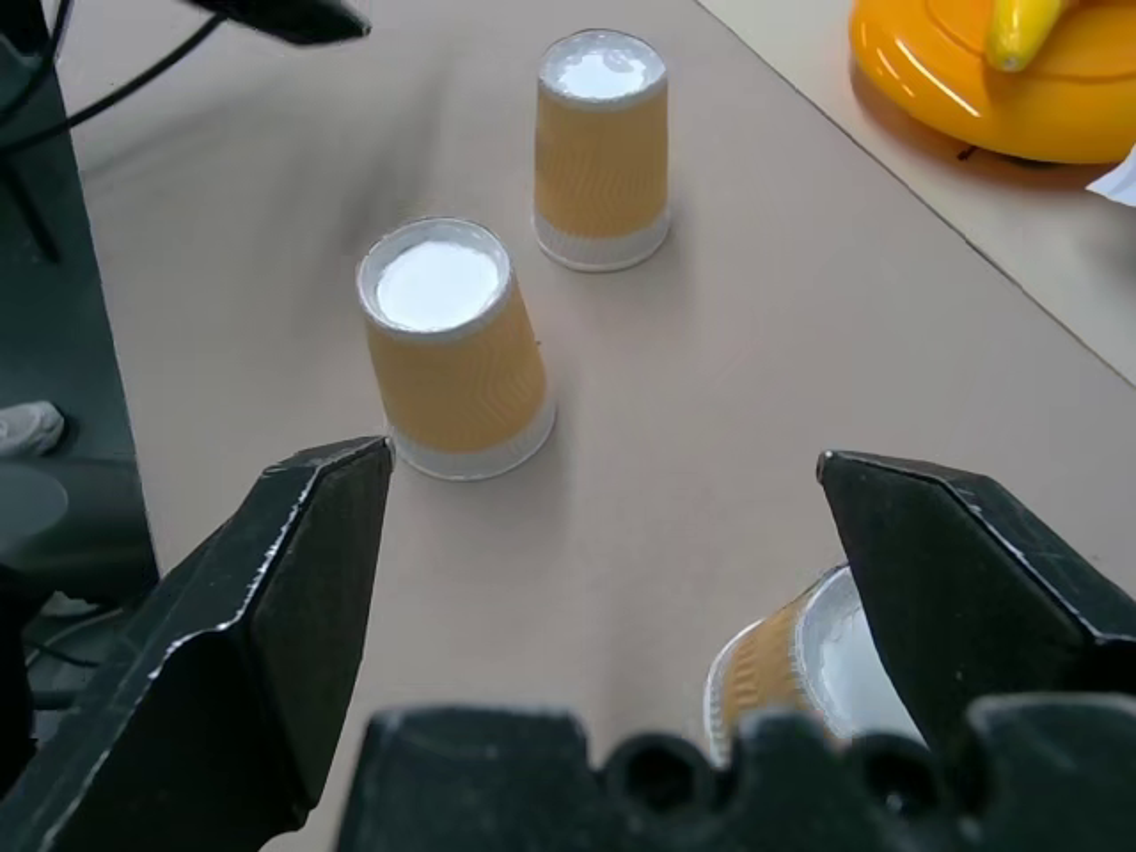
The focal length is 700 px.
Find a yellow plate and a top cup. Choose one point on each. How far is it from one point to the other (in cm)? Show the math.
Yellow plate: pixel (1067, 110), depth ≈ 33.0 cm
Top cup: pixel (600, 217), depth ≈ 31.1 cm
Gap in the image plane ≈ 23.1 cm
Depth gap = 33.0 - 31.1 = 1.9 cm
Distance = sqrt(gap in the image plane^2 + depth gap^2) = sqrt(23.1^2 + 1.9^2) = 23.2 cm
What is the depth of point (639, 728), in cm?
23.4
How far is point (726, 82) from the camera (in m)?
0.419
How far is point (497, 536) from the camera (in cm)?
27.2
